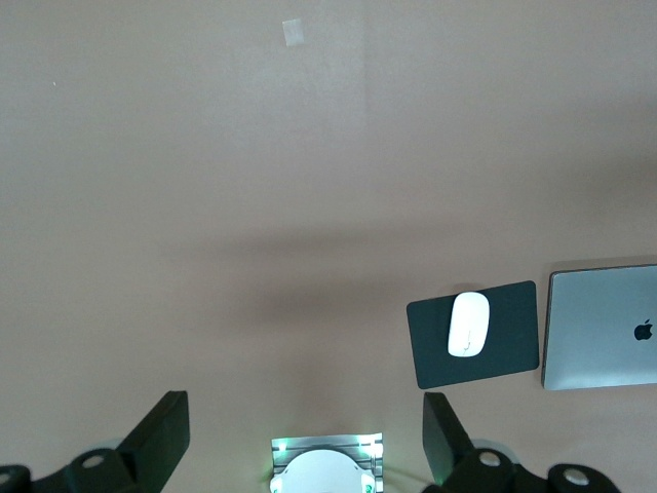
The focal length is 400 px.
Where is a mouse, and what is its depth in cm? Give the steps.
Location: (470, 310)
Edges: (451, 322), (488, 327)
Size in pixels = sqrt((488 - 451)^2 + (327 - 322)^2) = 37 px
Real size ≈ 5.9 cm
Distance from the camera = focal length * real size / size in pixels = 400 * 5.9 / 37 = 63.8 cm
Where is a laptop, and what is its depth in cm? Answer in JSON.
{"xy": [601, 343], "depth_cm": 64.2}
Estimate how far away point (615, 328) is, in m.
0.635
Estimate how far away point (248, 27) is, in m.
0.517
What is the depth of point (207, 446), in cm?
69.6
